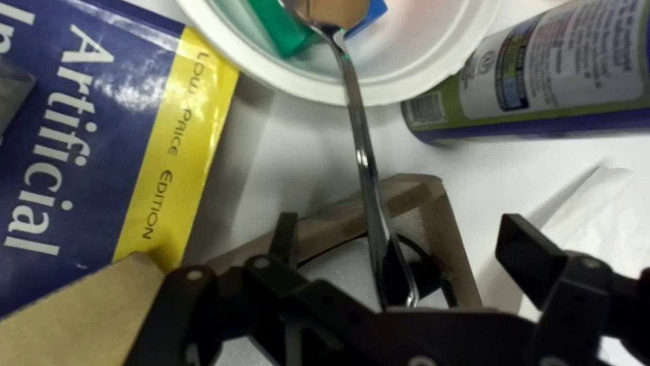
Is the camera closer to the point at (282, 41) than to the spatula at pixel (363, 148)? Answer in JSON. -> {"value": false}
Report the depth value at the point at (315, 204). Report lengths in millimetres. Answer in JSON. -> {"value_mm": 206}
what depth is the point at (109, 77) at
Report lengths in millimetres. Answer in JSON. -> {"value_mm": 134}
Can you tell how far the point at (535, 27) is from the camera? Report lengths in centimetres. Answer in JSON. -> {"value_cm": 13.4}
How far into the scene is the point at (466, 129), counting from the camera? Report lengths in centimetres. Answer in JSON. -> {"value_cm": 17.5}
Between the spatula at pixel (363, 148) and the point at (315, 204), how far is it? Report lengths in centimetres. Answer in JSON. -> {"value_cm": 7.0}
